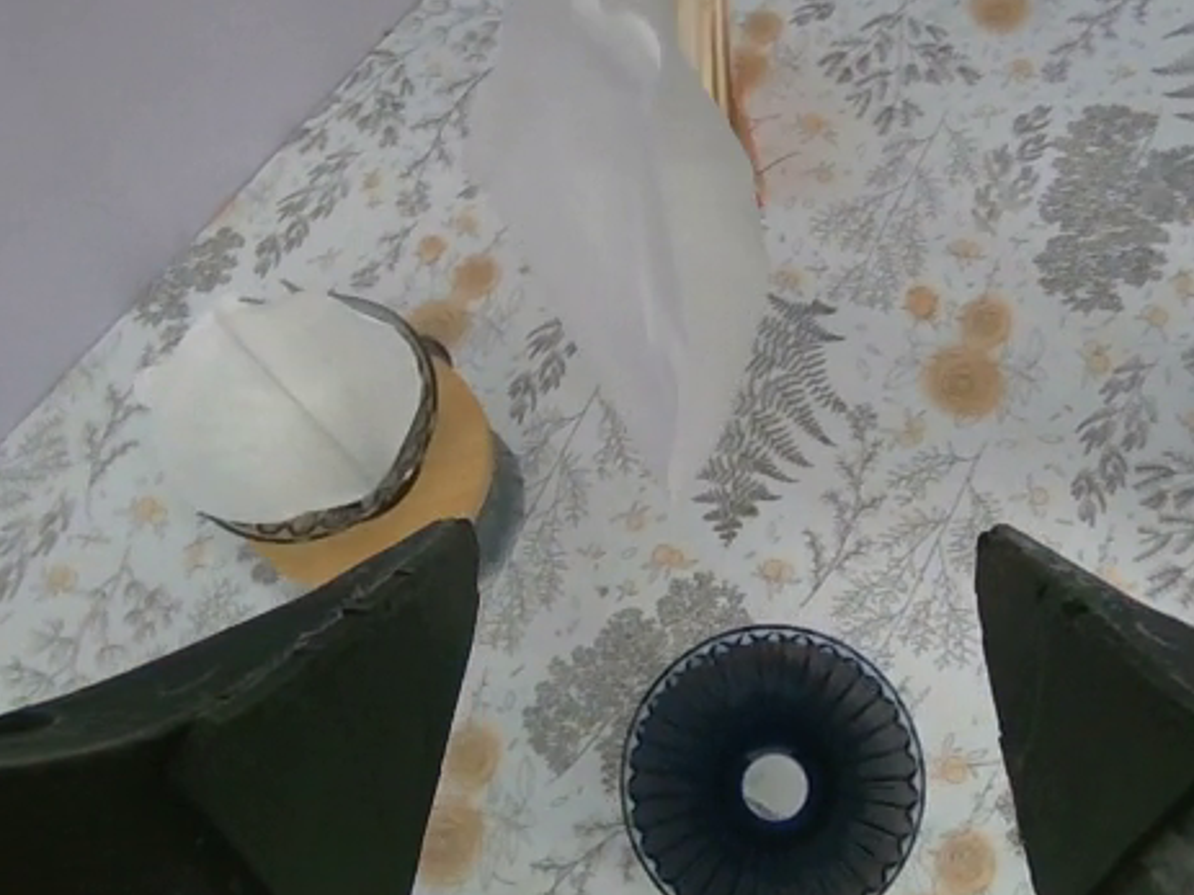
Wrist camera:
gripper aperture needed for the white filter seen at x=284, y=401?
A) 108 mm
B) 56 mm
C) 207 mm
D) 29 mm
A) 108 mm
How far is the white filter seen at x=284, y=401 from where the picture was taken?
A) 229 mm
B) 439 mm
B) 439 mm
